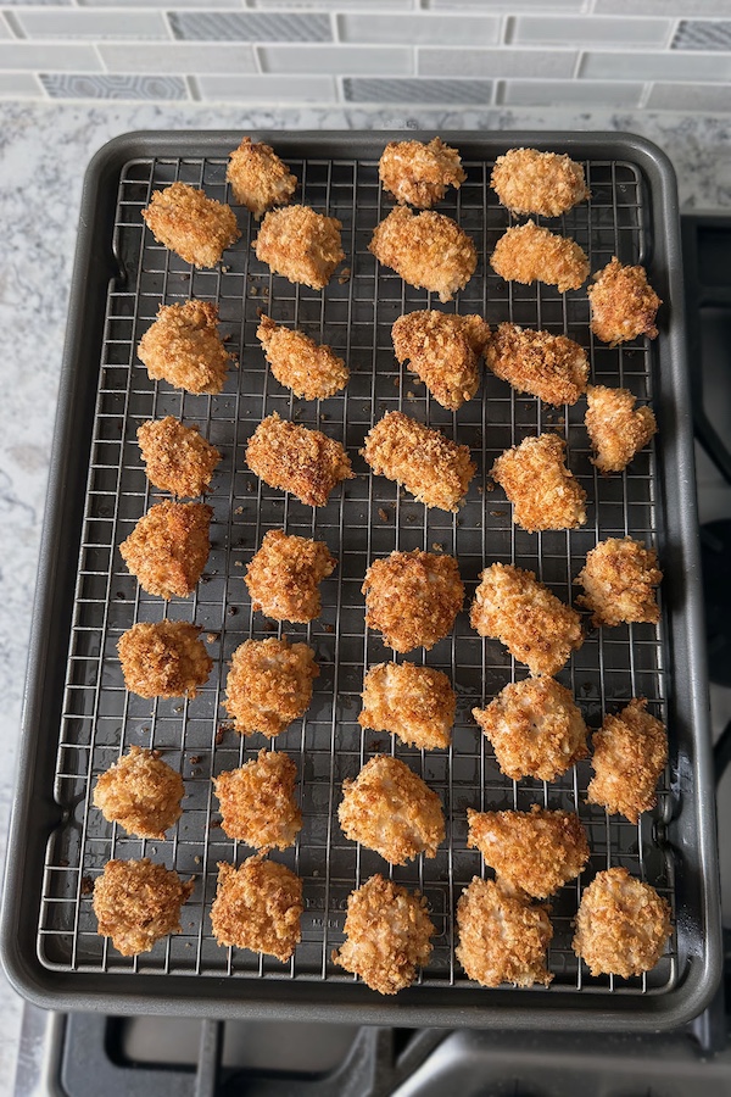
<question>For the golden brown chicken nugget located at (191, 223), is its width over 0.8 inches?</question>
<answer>Yes</answer>
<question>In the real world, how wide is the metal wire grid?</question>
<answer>About 10.8 inches</answer>
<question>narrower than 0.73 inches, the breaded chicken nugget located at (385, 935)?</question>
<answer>No</answer>
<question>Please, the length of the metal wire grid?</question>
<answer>About 15.3 inches</answer>
